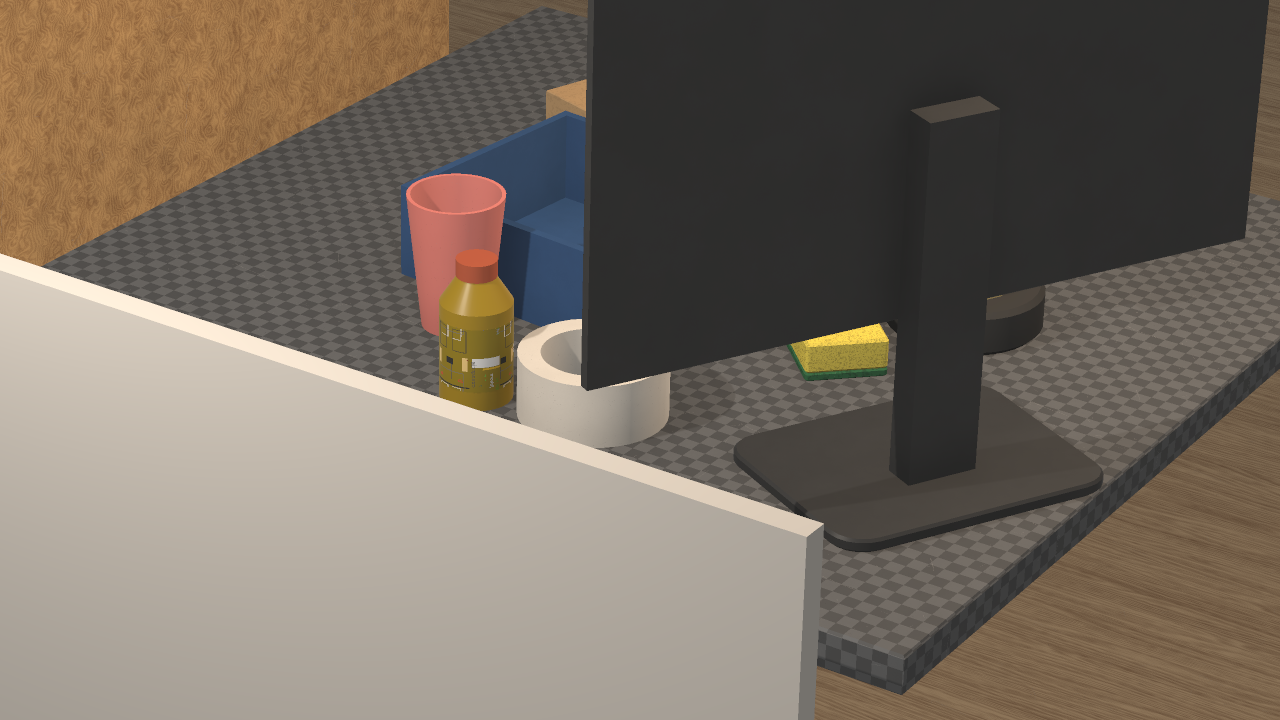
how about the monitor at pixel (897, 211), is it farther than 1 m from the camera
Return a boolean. true
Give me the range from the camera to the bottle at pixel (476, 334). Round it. 2.7 m
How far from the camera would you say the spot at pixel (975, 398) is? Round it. 2.7 m
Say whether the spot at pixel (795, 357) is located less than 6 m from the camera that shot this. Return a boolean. true
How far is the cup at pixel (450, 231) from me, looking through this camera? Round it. 2.8 m
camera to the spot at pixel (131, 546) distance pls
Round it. 2.6 m
